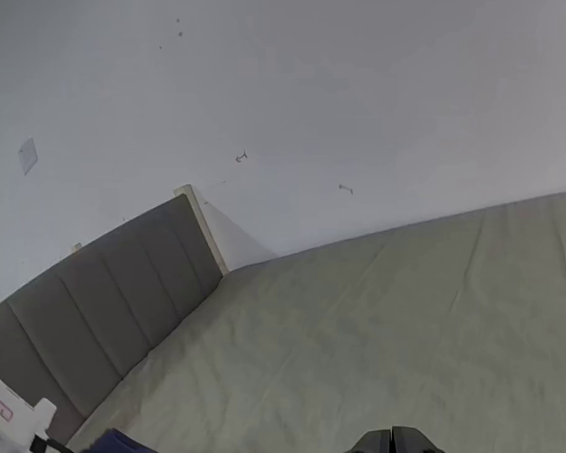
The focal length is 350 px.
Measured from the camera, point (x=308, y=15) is 1056 mm away.
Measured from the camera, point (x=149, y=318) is 1062 mm away.
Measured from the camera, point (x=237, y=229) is 1410 mm away.
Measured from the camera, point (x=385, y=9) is 957 mm away.
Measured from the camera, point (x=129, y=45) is 1351 mm away.
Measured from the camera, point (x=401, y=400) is 417 mm away.
